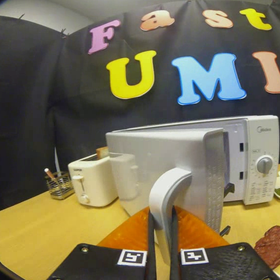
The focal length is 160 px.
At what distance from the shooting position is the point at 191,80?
0.714m

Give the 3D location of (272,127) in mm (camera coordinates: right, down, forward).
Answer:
(258, -31, 237)

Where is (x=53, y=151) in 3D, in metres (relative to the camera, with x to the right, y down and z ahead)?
(-0.592, 0.082, 0.991)

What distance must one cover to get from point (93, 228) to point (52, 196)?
1.080ft

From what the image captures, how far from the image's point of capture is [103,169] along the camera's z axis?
454mm

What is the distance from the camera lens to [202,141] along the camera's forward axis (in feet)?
0.374

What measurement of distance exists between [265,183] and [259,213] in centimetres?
8.2

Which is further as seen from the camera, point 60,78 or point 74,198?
point 60,78

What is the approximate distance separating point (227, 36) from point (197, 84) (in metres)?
0.416

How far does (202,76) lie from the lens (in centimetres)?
69.1

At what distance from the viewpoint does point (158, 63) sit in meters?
0.773

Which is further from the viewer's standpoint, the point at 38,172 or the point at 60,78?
the point at 60,78

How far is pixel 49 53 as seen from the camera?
3.150 ft

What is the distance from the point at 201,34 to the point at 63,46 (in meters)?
1.112

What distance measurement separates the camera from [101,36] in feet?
3.027

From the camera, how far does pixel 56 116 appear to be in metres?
1.020

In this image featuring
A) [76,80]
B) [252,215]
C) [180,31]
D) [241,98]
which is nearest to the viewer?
[252,215]
